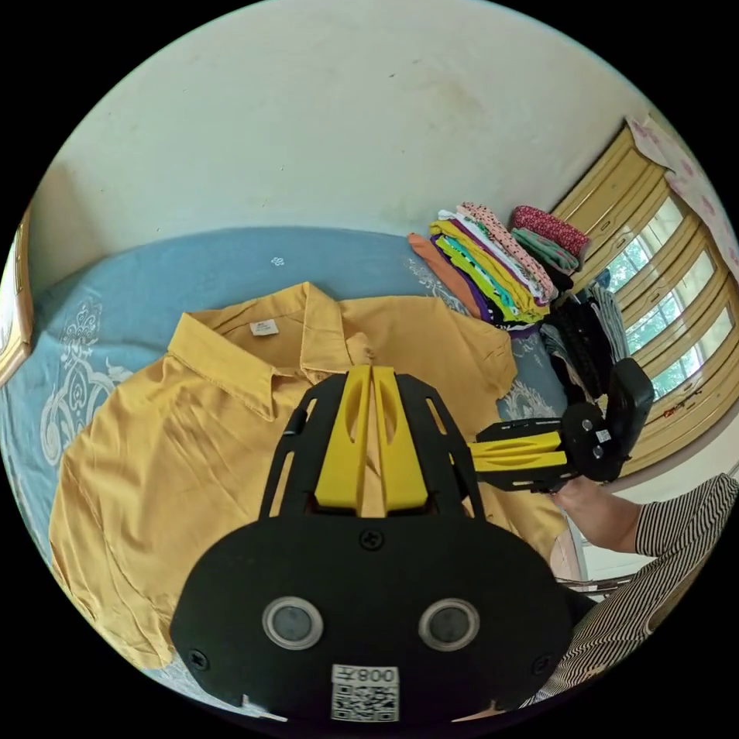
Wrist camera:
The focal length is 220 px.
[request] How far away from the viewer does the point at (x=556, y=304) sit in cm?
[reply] Its depth is about 94.6 centimetres.
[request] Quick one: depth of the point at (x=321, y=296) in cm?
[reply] Estimated at 42.4 centimetres.
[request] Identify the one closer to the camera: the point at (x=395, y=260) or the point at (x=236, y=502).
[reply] The point at (x=236, y=502).
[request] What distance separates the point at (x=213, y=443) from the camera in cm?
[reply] Approximately 25.1 centimetres.
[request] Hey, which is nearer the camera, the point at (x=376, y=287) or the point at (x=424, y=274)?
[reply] The point at (x=376, y=287) is closest.
